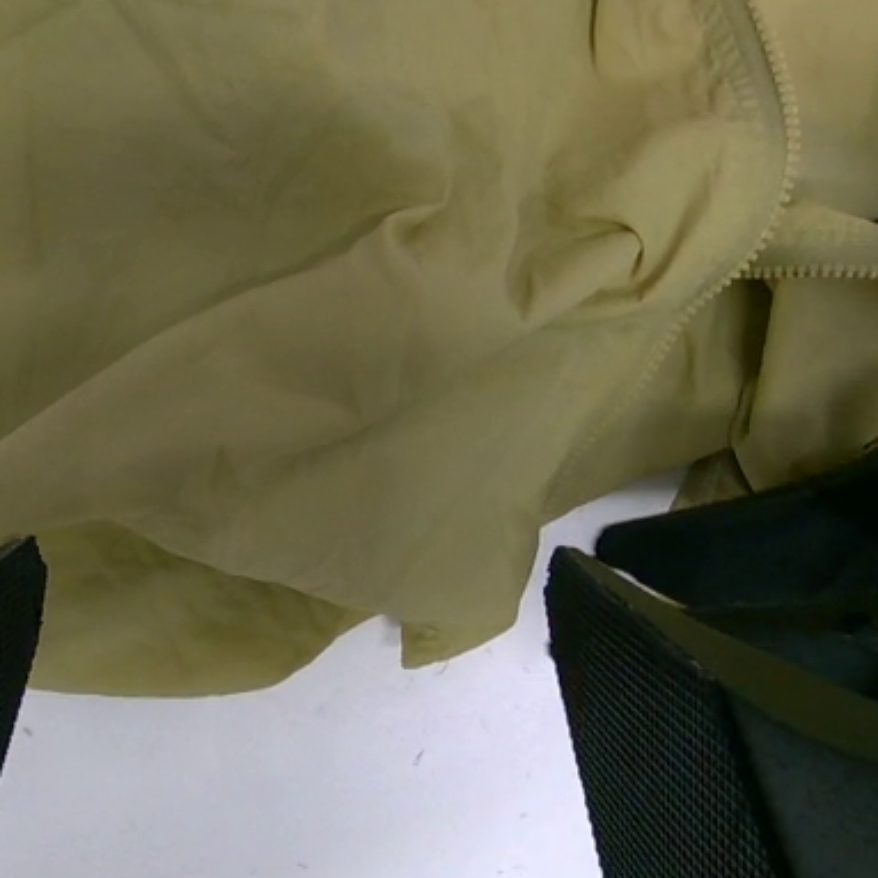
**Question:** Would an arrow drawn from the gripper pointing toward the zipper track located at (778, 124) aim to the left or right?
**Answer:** right

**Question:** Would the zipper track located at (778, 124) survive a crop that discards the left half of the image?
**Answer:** yes

